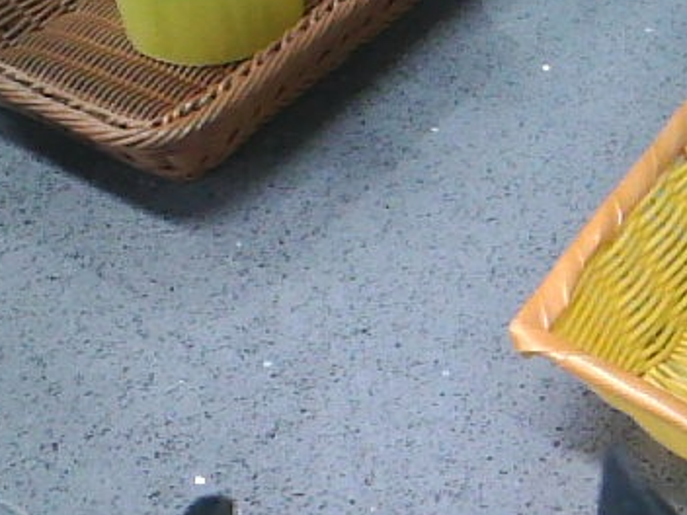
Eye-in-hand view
(1) What is the distance between the camera and the spot at 295,402? Use millimeters. Say it as you would aloud.
Solution: four hundred fourteen millimetres
(2) 1000 millimetres: is the spot at 49,160 farther than that from the camera?
Solution: no
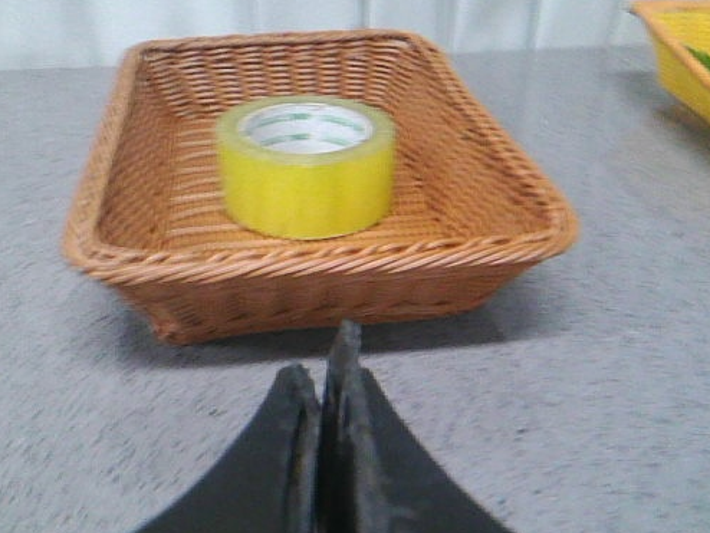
(3) What is the distance between the camera and the spot at 229,414? Use millimeters. Say it as you would aloud.
Solution: three hundred eighteen millimetres
(4) 1300 millimetres: is the spot at 167,117 farther than that from the camera?
Solution: no
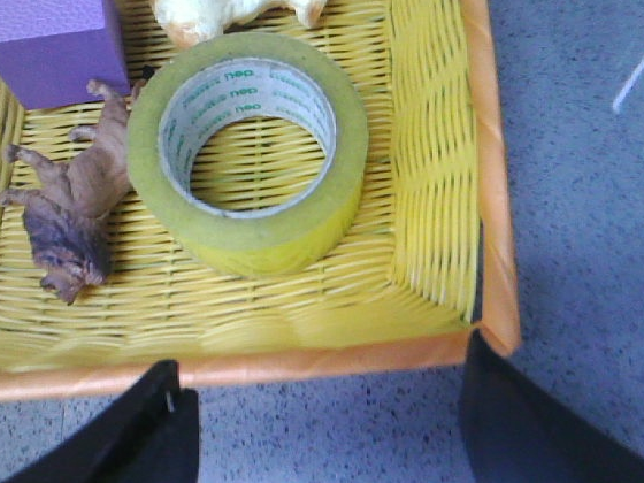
(5) What is the distance between the camera and the spot at 485,480? Use millimeters. Say it as you would aloud.
Solution: one hundred three millimetres
(6) 400 millimetres: is the spot at 81,178 farther than that from the camera?
Solution: no
